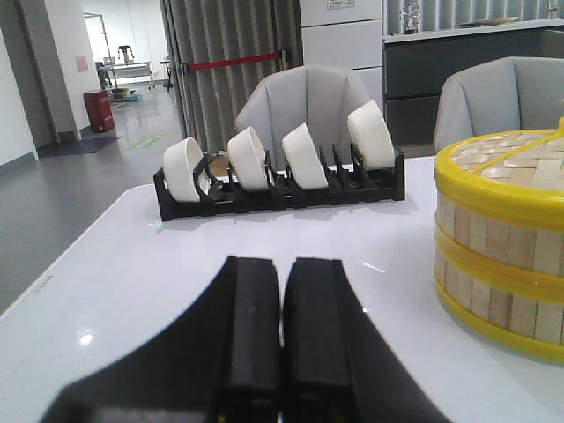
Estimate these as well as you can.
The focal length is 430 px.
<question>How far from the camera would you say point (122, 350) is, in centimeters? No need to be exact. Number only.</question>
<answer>42</answer>
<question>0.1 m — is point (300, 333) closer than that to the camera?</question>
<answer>Yes.</answer>
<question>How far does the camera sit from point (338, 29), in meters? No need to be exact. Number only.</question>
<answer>3.05</answer>
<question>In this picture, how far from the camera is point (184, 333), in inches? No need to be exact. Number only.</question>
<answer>3</answer>
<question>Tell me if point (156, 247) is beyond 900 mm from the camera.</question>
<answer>No.</answer>
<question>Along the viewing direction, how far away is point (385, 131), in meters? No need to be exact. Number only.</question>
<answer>0.69</answer>
